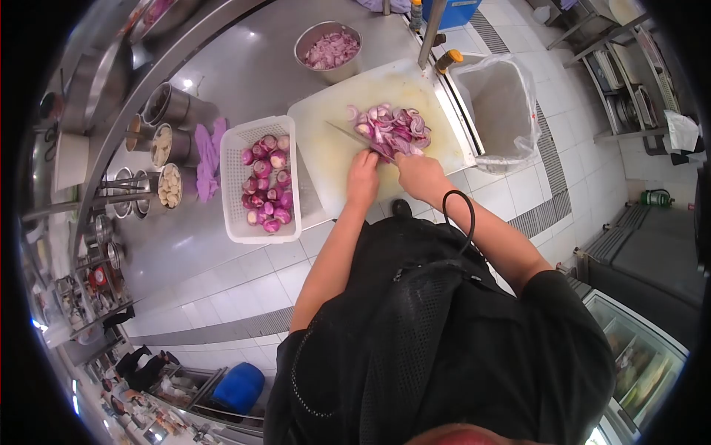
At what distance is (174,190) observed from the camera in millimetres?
525

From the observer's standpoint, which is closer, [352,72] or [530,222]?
[352,72]

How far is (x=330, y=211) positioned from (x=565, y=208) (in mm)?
1786

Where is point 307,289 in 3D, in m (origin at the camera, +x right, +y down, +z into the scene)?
(-0.109, 0.132, 0.396)

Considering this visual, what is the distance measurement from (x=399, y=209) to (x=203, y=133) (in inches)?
42.64

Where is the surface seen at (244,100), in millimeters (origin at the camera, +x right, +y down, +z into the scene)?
(-389, -375, 580)

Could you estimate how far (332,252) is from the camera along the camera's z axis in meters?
0.457

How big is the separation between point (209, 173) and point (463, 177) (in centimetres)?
134.9

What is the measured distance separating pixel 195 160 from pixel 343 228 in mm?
622

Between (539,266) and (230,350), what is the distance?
2.354m

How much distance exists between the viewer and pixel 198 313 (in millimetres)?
1640

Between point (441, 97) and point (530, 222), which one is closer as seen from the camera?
point (441, 97)

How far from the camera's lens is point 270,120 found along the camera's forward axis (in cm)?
49.0

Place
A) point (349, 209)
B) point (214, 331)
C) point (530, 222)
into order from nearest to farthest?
point (349, 209), point (530, 222), point (214, 331)

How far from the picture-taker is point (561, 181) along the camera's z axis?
4.123 ft

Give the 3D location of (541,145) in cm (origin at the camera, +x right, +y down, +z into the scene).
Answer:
(130.7, -54.4, 126.1)

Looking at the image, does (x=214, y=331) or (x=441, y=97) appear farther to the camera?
(x=214, y=331)

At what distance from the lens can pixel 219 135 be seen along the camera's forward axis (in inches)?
22.85

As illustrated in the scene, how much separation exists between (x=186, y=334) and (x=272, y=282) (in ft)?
5.164

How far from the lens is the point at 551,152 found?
1.243 metres

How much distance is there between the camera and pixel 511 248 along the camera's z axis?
329mm

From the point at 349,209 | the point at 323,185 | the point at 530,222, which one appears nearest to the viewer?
the point at 349,209

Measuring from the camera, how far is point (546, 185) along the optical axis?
4.233 feet
